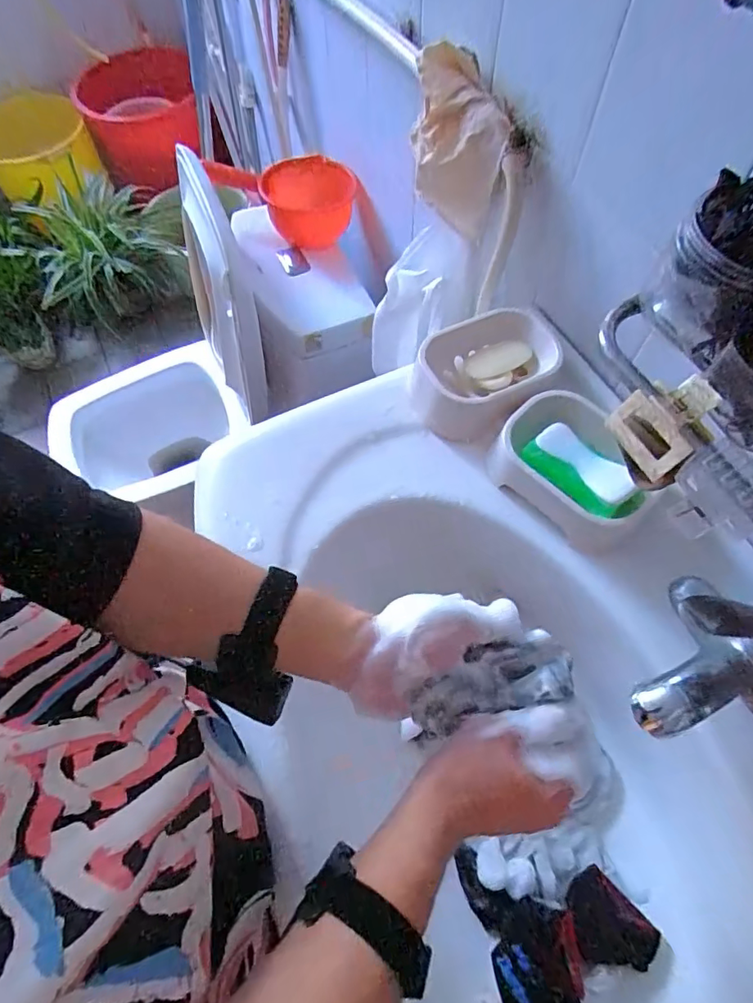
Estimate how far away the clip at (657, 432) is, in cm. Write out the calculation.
Endpoints: (716, 390), (630, 477)
Actual size ≈ 7.6 cm
Size in pixels = √((716 - 630)² + (477 - 390)²) = 122 px
Focal length ≈ 500 px
Distance from the camera = focal length × actual size / size in pixels = 500 × 7.6 / 122 = 31.1 cm
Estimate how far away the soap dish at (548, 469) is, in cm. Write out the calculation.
Endpoints: (510, 415), (641, 520)
Actual size ≈ 16.3 cm
Size in pixels = √((641 - 510)² + (520 - 415)²) = 168 px
Distance from the camera = focal length × actual size / size in pixels = 500 × 16.3 / 168 = 48.5 cm
